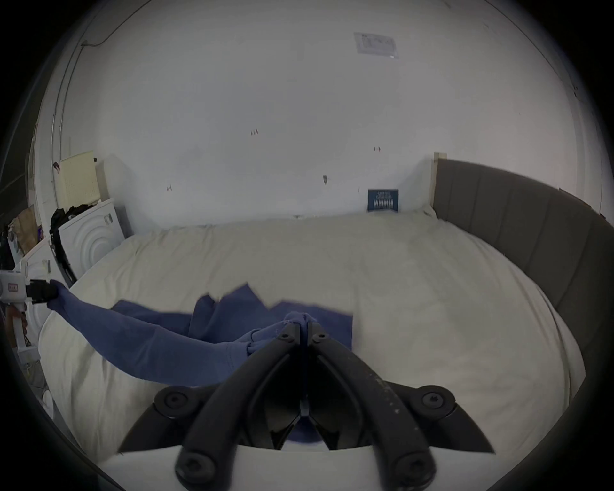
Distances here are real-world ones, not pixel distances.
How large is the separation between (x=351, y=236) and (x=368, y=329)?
0.388 m

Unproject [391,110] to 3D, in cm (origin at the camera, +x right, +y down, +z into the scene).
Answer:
(41.9, -67.6, 67.4)

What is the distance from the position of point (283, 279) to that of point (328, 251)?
0.176 metres

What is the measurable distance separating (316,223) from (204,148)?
741mm

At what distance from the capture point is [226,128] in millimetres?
751

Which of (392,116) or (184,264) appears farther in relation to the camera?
(392,116)

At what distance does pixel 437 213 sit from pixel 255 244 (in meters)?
0.847

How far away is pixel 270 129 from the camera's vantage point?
760 mm

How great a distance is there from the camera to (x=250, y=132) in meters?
0.765

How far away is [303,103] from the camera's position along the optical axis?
0.694 m

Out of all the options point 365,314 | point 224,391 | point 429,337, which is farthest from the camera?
point 365,314

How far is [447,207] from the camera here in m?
0.646

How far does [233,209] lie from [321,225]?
528mm

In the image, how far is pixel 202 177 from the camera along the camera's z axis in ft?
2.857

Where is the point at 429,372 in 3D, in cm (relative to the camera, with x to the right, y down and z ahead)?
(18.7, 19.3, 19.0)

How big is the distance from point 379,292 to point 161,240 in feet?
3.344

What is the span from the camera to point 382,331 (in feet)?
0.912

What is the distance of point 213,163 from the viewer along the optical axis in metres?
0.837

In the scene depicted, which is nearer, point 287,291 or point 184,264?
point 287,291

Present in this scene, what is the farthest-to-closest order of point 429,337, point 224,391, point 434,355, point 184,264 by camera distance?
point 184,264, point 429,337, point 434,355, point 224,391

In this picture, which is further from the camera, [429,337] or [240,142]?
[240,142]

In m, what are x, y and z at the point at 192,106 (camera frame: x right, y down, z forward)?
(-0.641, -0.780, 0.677)

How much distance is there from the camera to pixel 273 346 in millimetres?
77
